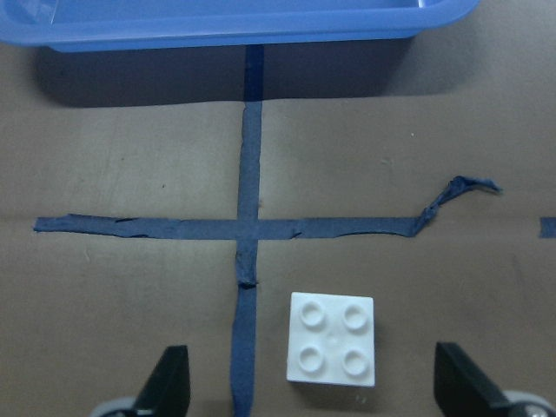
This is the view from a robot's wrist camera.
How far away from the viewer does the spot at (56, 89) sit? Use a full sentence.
The depth of the spot at (56, 89) is 225 millimetres.

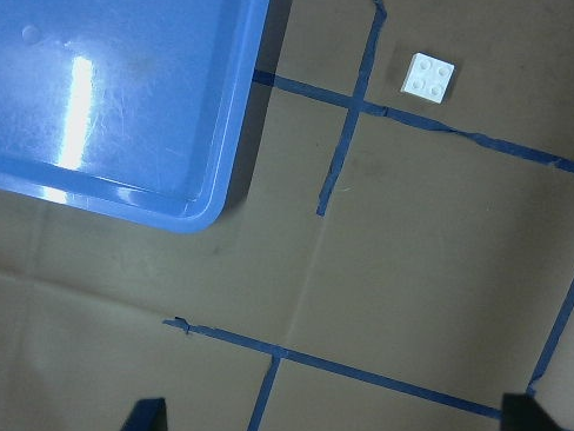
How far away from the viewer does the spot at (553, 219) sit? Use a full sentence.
The depth of the spot at (553, 219) is 478 millimetres.

